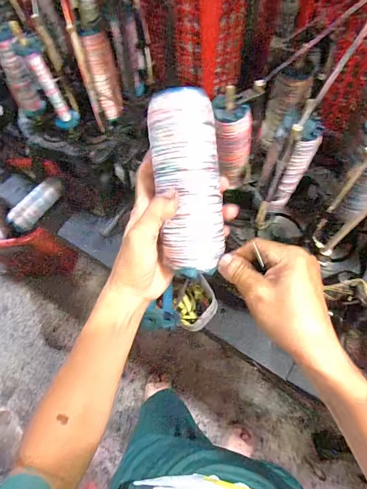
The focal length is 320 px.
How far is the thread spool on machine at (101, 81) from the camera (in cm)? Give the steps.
Edges: (90, 30), (115, 120)
Real size ≈ 16.1 cm
Size in the image = sqrt((115 - 90)^2 + (120 - 30)^2) = 93 px
Distance = focal length * real size / size in the image = 320 * 16.1 / 93 = 55.4 cm
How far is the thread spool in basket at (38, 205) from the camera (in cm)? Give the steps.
Edges: (12, 228), (61, 182)
Real size ≈ 16.3 cm
Size in the image = sqrt((61 - 12)^2 + (228 - 182)^2) = 67 px
Distance = focal length * real size / size in the image = 320 * 16.3 / 67 = 77.9 cm
